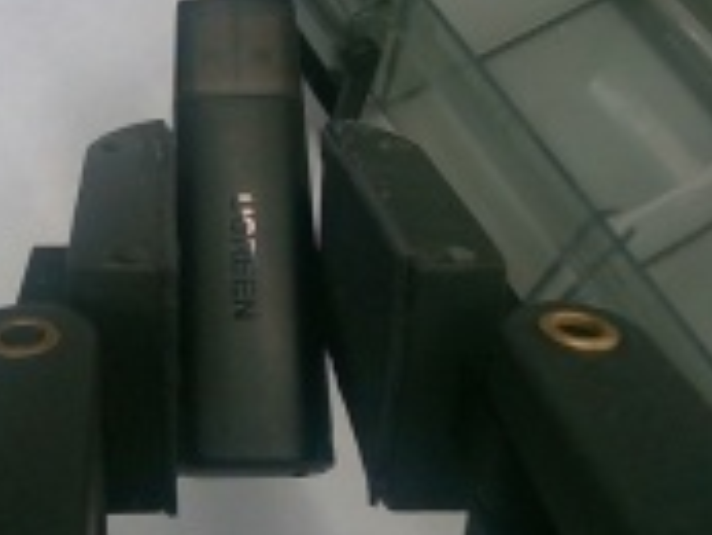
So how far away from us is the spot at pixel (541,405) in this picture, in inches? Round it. 3 inches
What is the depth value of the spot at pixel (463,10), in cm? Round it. 15 centimeters
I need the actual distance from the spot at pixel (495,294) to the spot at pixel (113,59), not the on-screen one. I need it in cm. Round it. 12 centimeters
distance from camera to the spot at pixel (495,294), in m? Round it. 0.08 meters
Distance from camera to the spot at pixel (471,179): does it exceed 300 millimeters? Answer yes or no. no
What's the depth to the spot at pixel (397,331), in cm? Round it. 8 centimeters
